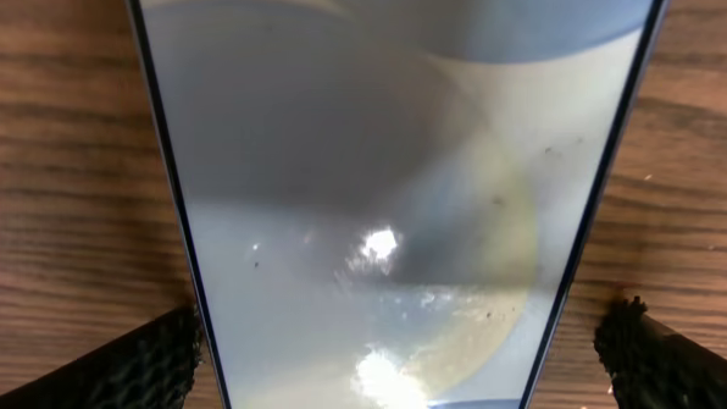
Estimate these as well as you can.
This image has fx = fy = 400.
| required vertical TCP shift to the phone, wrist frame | up by 5.6 centimeters |
